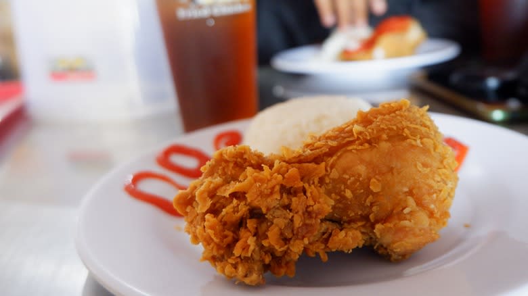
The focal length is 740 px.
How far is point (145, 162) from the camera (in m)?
0.486
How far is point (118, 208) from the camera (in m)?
0.424
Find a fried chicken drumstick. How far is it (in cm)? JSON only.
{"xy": [324, 195], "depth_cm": 36.6}
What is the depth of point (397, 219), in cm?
37.2
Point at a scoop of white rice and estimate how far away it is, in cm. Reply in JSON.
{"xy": [299, 121], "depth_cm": 46.4}
